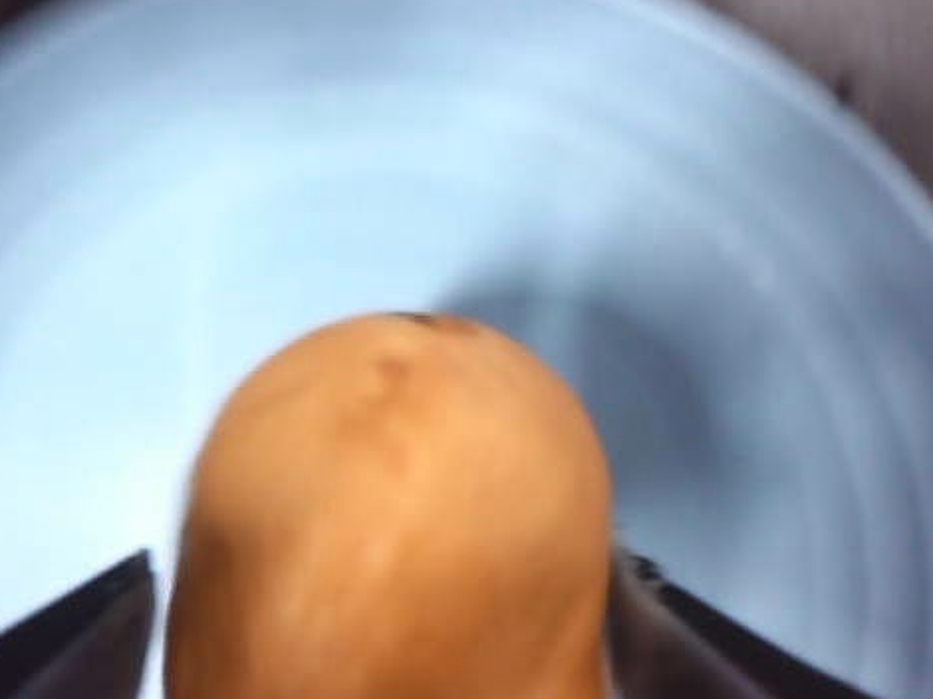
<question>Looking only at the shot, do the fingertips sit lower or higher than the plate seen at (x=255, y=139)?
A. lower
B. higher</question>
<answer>A</answer>
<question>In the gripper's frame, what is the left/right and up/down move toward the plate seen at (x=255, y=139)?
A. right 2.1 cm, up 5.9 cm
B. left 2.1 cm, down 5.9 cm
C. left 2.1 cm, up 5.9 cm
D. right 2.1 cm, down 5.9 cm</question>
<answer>C</answer>
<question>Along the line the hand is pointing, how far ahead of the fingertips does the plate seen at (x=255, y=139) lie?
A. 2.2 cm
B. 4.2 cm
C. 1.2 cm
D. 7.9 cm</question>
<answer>B</answer>
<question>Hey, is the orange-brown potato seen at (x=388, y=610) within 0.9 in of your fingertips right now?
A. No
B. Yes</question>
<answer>A</answer>
